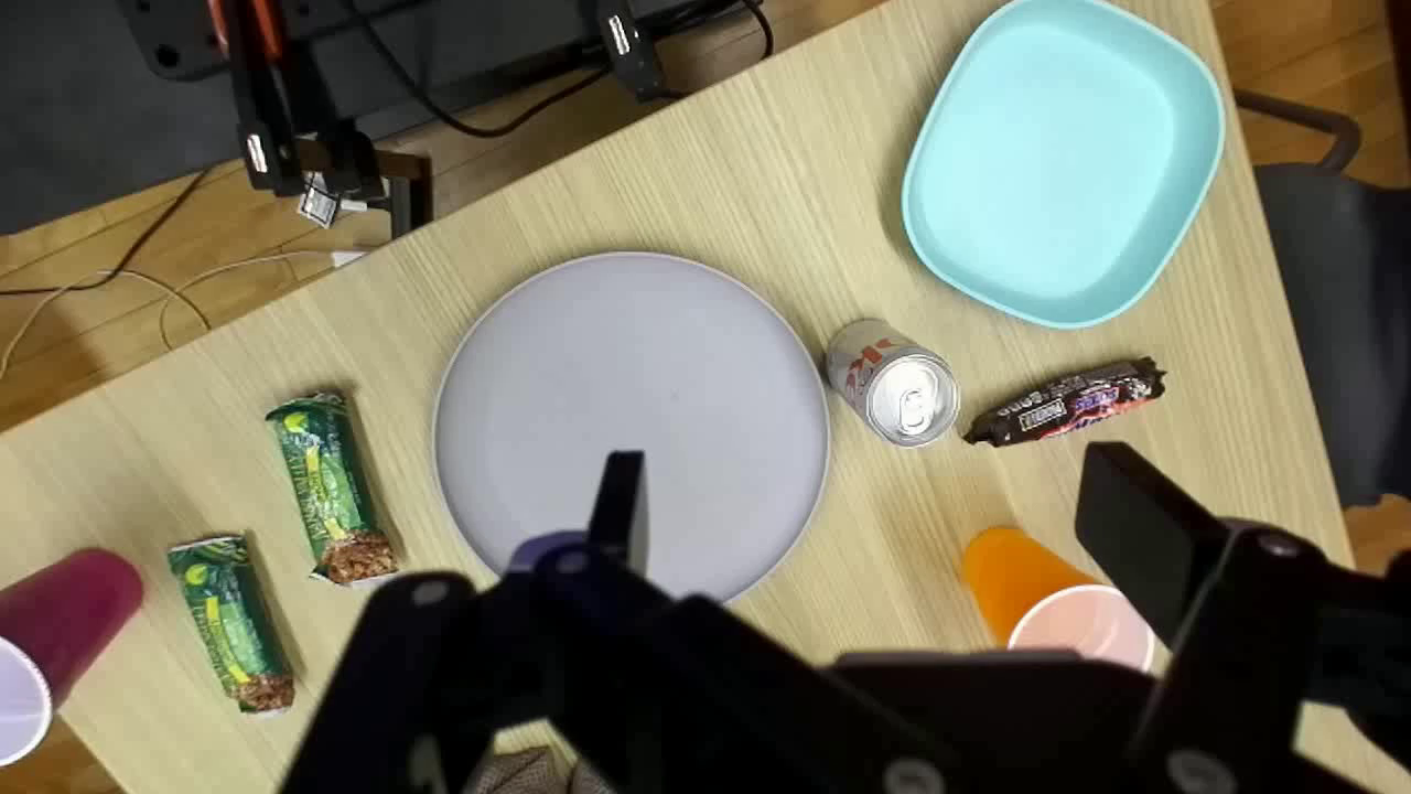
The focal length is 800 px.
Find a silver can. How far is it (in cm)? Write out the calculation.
Location: (895, 379)
Edges: (864, 424), (918, 343)
Size in the image = √((918 - 864)² + (424 - 343)²) = 97 px
True size ≈ 5.4 cm
Distance = focal length · true size / size in the image = 800 · 5.4 / 97 = 44.5 cm
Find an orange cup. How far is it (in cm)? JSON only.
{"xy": [1034, 590], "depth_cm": 49.7}
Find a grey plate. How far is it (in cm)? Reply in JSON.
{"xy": [628, 397], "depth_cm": 54.2}
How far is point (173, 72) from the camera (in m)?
0.433
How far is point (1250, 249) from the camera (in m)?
0.553
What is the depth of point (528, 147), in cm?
119.4
